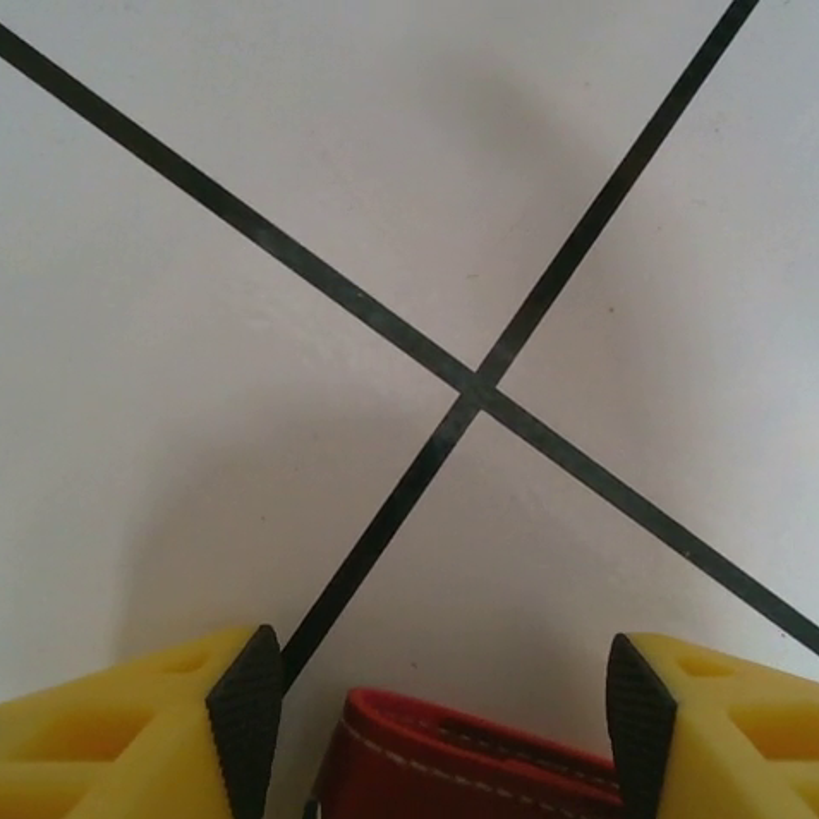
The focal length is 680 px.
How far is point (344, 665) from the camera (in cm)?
9.8
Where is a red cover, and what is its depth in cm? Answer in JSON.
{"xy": [409, 763], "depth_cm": 8.6}
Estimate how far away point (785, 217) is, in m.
0.118
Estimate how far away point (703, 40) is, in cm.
11.8
